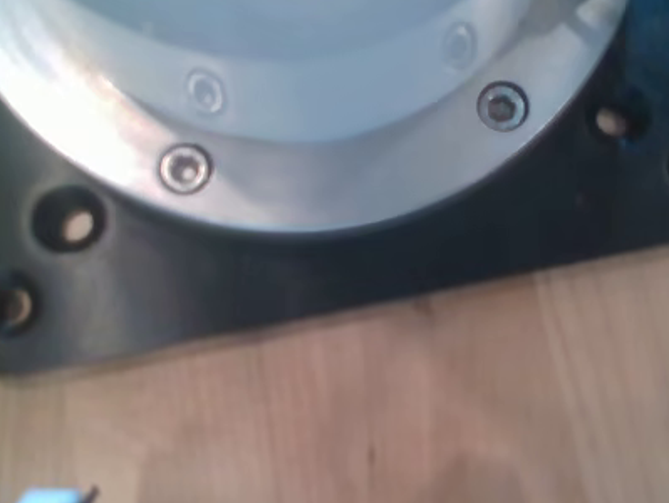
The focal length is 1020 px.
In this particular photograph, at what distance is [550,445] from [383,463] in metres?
0.029

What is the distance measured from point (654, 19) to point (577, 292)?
0.049 metres

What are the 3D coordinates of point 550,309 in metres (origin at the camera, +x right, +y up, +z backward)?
(0.038, -0.010, -0.180)

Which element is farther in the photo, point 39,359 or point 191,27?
point 39,359

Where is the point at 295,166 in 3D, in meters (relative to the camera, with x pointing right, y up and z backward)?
(-0.006, 0.013, -0.152)

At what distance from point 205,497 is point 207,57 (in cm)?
9.3

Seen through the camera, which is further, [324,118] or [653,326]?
[653,326]

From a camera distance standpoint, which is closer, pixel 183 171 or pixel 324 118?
pixel 324 118

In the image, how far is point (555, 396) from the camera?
0.177 m

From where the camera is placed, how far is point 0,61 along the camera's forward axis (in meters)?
0.171

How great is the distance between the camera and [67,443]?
180mm

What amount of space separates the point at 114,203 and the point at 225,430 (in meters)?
0.043

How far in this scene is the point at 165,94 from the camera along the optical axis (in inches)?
4.98

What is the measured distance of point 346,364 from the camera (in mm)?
180

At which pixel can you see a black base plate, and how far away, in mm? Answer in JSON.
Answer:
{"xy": [363, 255], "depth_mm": 170}

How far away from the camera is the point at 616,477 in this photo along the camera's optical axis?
0.574 ft

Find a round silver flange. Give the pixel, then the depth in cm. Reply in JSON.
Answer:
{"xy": [329, 119], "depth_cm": 12.8}

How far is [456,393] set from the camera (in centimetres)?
17.8

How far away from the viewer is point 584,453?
17.6 cm
